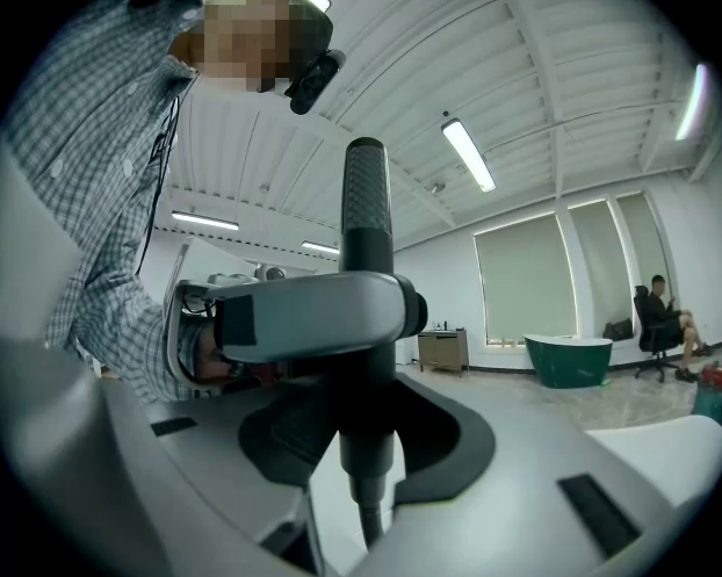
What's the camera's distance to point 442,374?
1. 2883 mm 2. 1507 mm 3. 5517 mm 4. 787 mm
1
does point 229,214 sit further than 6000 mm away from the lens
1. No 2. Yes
1
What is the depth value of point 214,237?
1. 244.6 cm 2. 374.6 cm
2
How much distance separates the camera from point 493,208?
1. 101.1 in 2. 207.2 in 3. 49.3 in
1
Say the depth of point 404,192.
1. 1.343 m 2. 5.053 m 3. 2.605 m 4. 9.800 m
3
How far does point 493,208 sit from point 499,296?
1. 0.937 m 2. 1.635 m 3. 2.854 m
2
